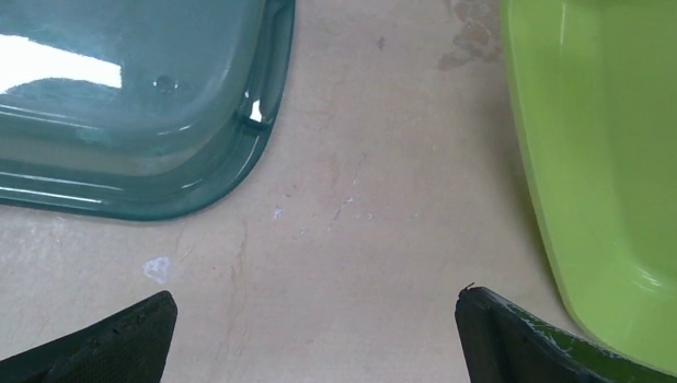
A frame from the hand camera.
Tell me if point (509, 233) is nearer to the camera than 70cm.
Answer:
Yes.
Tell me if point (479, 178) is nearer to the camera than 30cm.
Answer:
No.
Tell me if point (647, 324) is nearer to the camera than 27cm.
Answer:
No.
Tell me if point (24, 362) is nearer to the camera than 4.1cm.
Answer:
No.
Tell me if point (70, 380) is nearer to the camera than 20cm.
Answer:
Yes.
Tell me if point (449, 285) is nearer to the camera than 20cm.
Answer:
No.
